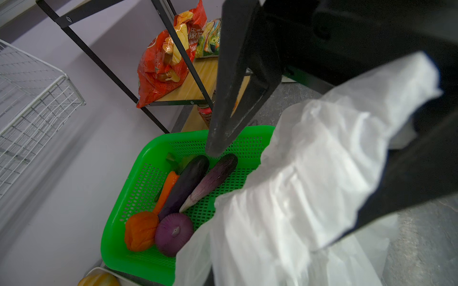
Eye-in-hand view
Question: right or left: to end up in the horizontal centre of the frame, which way does the orange round vegetable @ (142, 223) move?
Answer: right

Question: The orange round vegetable @ (142, 223) narrower than 11 centimetres?
Answer: yes

Question: To reach the carrot @ (172, 177), which is stationary, would the green basket @ (147, 264) move closer to the camera or farther from the camera?
Answer: farther

Question: For moving the carrot @ (172, 177) to the green basket @ (147, 264), state the direction in the image: up or down.
Answer: down

Question: Relative to the purple onion @ (175, 229), how far left/right, up/down and forward/back is the carrot @ (172, 177), using the camera's directions? Answer in cm.
Answer: 4.1 centimetres left, then 7.6 centimetres up, then 9.5 centimetres forward

